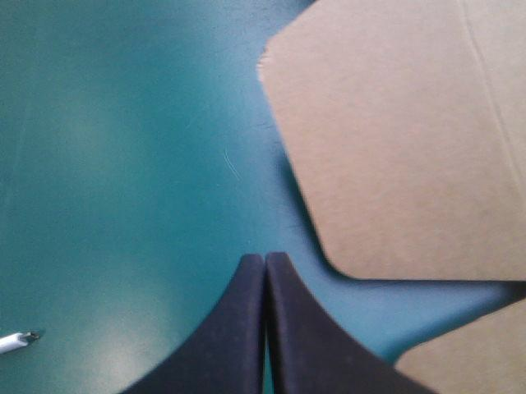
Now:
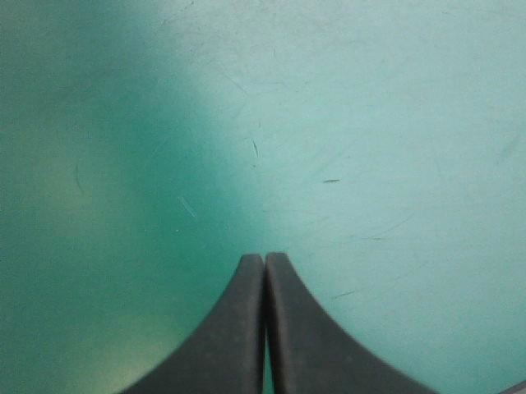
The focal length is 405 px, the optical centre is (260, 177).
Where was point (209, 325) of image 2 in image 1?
on the gripper
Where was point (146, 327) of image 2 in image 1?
[178, 270]
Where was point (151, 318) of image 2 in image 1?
[183, 263]
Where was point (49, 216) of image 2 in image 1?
[96, 151]
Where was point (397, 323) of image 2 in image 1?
[415, 306]
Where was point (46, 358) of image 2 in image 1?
[79, 282]
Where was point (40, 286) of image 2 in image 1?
[81, 215]
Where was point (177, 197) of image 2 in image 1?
[222, 154]
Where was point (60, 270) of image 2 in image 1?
[102, 204]
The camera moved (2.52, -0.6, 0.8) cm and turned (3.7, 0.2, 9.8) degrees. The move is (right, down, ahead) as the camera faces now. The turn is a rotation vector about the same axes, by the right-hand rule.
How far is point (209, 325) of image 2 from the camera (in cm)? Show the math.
In image 1: it moves with the camera, so can't triangulate
Depth ≈ 8.0 cm
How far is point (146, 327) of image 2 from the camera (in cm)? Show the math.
In image 1: (178, 270)
Lens distortion: small
Without the rotation = (178, 270) rotated by (-3.7, -0.2, -9.8) degrees = (195, 311)
Disparity in x = 195 - 146 = 49 px
Pixels from centre = 195 - 260 = -65 px
Depth = (focal length · move right - pixels from centre · move ahead) / disparity = (405 · 2.52 - (-65) · 0.8) / 49 = (1020.6 - (-52)) / 49 = 1072.6 / 49 = 21.9 cm
